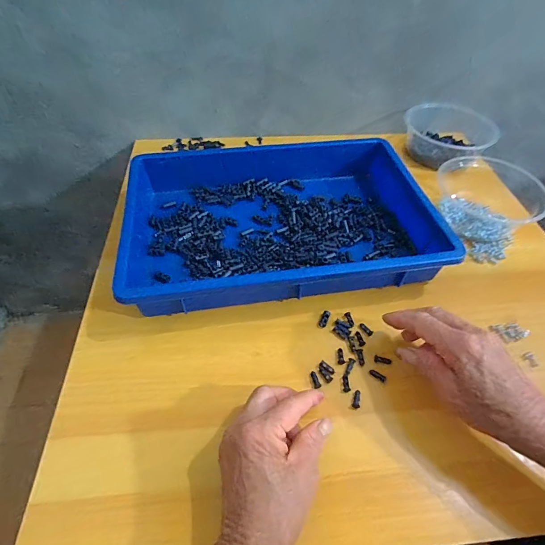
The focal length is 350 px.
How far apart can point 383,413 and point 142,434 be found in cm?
22.0

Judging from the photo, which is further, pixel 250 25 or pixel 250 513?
pixel 250 25

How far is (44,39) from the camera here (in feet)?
1.608

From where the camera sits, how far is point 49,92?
54.7cm

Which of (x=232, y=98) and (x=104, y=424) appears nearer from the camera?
(x=104, y=424)

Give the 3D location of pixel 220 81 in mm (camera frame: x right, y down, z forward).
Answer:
(-83, -306, 563)

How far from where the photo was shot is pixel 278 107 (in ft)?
1.944

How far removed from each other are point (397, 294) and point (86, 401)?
1.137ft

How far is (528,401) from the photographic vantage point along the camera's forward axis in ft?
0.854

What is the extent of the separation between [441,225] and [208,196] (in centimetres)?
31.0

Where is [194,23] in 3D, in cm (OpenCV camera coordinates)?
(-11.1, -35.7, 50.3)

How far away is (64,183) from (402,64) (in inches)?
24.85

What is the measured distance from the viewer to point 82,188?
0.674m

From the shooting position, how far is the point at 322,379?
34.5 centimetres

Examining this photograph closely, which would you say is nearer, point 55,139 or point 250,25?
point 250,25

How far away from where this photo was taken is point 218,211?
486 millimetres

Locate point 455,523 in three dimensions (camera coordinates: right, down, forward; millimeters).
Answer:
(144, 197, 277)

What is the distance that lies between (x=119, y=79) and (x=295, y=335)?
18.71 inches

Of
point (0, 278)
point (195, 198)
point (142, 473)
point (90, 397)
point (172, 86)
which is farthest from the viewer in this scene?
point (0, 278)

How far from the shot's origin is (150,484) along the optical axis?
28.7cm

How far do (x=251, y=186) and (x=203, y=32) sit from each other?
234 millimetres

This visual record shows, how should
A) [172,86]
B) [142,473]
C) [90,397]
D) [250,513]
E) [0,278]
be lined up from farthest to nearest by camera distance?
[0,278], [172,86], [90,397], [142,473], [250,513]

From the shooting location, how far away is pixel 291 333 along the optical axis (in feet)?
1.247
